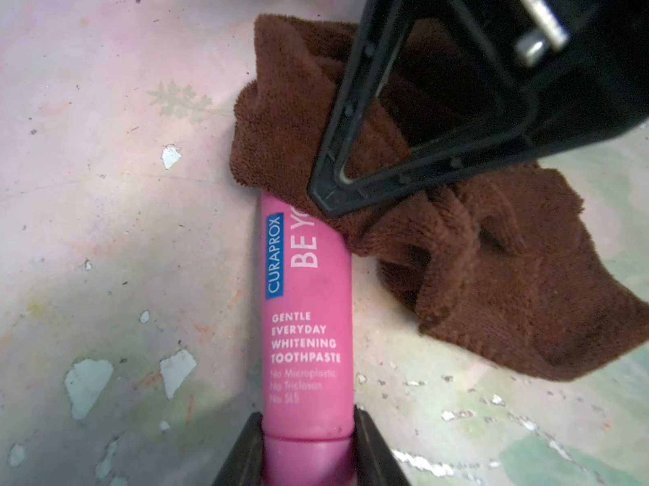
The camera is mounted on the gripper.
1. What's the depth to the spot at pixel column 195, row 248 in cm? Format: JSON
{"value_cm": 11.6}
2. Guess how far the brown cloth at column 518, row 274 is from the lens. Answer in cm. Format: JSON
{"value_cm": 11.1}
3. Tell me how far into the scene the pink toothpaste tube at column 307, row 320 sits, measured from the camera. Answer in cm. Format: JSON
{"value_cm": 8.5}
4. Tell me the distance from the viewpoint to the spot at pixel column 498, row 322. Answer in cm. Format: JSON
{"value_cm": 10.6}
